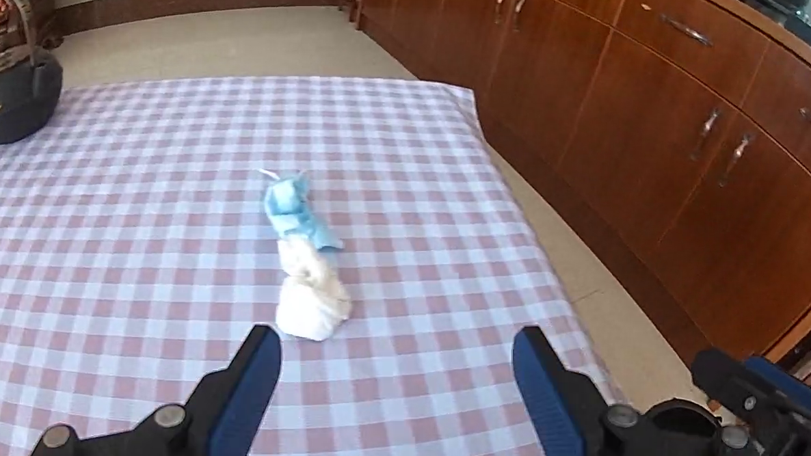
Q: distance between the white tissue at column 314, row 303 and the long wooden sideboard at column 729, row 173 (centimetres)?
About 86.2 centimetres apart.
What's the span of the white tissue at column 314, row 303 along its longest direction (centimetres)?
Maybe 5.5 centimetres.
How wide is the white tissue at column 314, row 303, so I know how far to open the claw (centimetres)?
It measures about 3.9 centimetres.
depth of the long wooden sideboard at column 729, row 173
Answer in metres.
It's roughly 0.650 metres from the lens.
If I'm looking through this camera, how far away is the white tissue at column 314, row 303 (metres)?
Approximately 0.233 metres.
